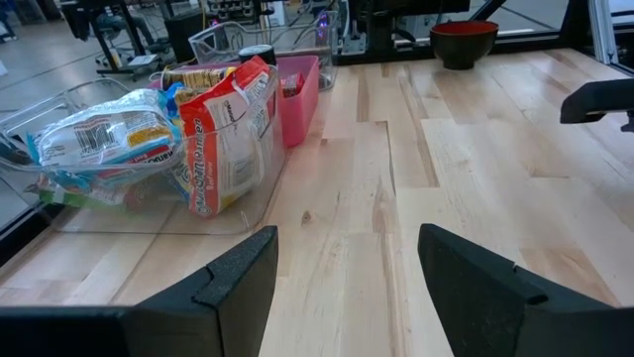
[request] which one closer to camera, point 343,51 or point 328,266?
[reply] point 328,266
[request] I want the one farther from the camera, point 158,42 or point 569,67.
[reply] point 158,42
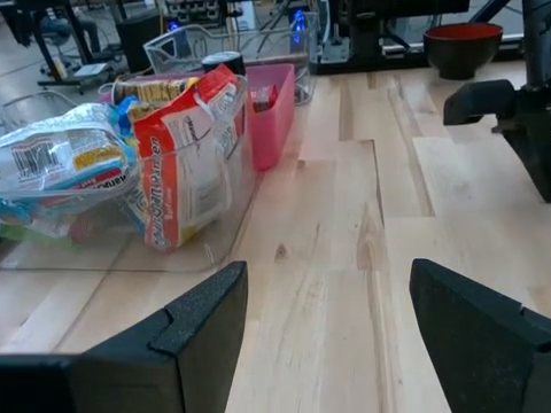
[request] which one closer to camera, point 321,373 or point 33,246?
[reply] point 321,373
[request] I want the one farther from the camera, point 432,57 or point 36,337.
[reply] point 432,57
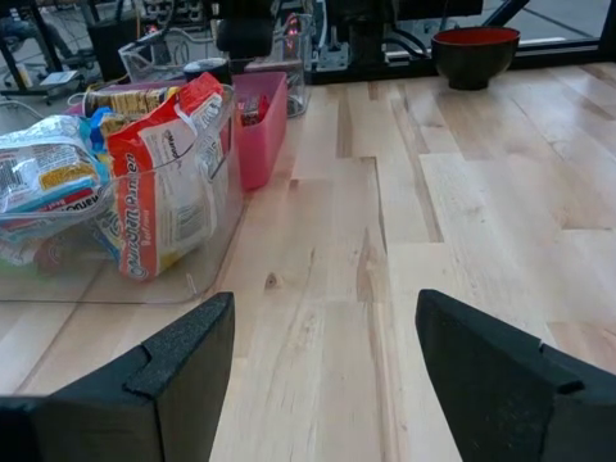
[request] which one closer to camera, point 569,193 or point 463,25?
[reply] point 569,193
[request] I want the one farther from the camera, point 7,77 or point 399,358.
[reply] point 7,77
